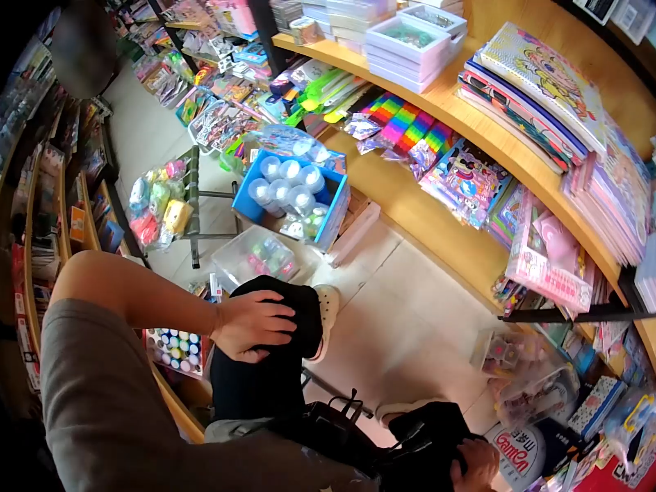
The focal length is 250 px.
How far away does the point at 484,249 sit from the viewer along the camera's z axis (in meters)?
0.69

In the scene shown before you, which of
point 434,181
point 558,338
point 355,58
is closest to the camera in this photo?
point 355,58

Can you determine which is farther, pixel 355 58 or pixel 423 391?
pixel 423 391

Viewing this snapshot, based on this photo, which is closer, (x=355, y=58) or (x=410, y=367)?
(x=355, y=58)

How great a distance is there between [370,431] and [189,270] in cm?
89.8

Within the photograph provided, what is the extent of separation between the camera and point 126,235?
3.140 ft

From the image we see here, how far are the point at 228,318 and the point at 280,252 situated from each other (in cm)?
51.7

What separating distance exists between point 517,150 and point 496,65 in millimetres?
129

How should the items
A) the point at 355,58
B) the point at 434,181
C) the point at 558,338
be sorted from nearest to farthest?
the point at 355,58, the point at 434,181, the point at 558,338

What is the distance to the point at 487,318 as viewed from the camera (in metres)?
0.71

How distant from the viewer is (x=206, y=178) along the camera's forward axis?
1014mm

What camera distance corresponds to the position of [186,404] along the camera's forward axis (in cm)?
70.2

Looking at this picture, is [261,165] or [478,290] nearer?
[261,165]

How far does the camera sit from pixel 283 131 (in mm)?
456

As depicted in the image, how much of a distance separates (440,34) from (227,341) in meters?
0.54

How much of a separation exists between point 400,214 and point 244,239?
546 mm

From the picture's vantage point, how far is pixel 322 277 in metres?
0.86

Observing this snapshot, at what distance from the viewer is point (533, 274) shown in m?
0.30

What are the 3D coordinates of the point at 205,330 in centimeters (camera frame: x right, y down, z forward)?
(-18.2, 12.1, 32.5)

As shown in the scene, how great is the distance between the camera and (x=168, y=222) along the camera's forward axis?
571mm

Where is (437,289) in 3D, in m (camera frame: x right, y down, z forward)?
(0.360, 0.145, 0.776)

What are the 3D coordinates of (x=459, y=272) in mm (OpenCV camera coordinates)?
(431, 89, 749)

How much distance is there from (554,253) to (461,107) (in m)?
0.29
